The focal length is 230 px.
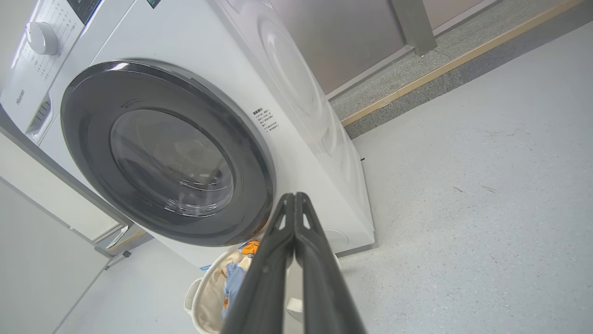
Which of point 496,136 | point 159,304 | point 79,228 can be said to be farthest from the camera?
point 79,228

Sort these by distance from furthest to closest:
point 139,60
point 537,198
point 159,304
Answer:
point 159,304 → point 537,198 → point 139,60

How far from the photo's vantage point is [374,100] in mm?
1067

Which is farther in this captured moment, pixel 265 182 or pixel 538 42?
pixel 538 42

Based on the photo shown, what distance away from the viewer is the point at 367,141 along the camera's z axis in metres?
1.061

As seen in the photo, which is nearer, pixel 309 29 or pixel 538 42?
pixel 538 42

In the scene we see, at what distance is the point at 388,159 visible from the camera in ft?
2.888

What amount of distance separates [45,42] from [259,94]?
0.410 m

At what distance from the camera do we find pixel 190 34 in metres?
0.366

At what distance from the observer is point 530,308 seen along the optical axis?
1.198 feet

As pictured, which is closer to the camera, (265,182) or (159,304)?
(265,182)

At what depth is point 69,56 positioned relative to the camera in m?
0.414

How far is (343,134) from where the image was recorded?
809 mm

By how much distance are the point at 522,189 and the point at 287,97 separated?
0.593 metres

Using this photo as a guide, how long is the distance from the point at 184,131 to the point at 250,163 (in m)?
0.158

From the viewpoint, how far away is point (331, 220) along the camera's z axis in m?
0.574

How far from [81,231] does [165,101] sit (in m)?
2.279

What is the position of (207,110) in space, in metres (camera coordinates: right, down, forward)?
(-0.154, -0.101, 0.402)

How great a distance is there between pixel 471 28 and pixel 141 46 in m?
1.340

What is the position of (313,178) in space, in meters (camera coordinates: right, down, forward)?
(0.041, 0.026, 0.505)

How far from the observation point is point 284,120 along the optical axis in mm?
432

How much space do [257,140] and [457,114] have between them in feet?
2.682

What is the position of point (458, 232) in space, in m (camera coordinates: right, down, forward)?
(0.394, 0.157, 0.535)
